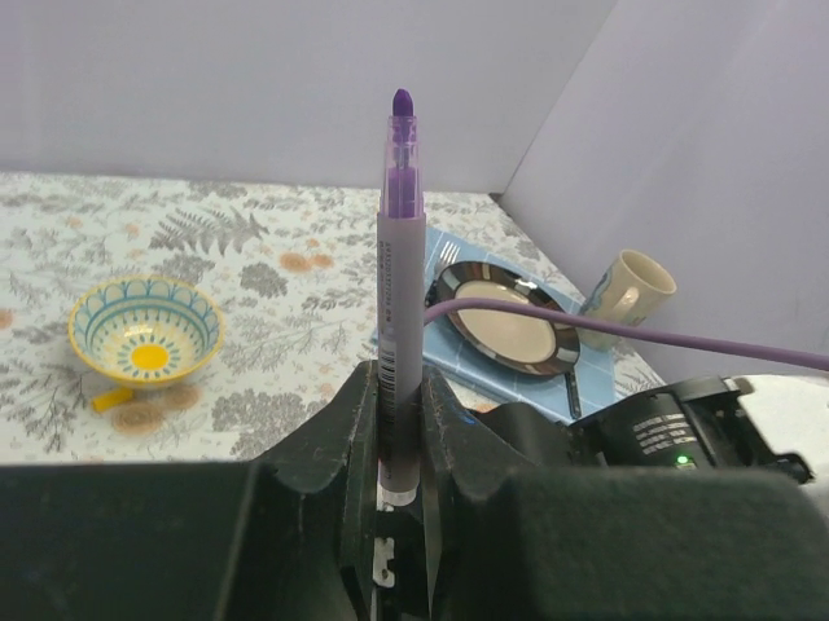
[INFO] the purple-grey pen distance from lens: 11.1 cm
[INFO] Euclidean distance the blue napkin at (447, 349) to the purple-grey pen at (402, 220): 53.9 cm
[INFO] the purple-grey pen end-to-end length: 10.4 cm
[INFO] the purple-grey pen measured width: 1.0 cm
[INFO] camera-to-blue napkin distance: 64.4 cm
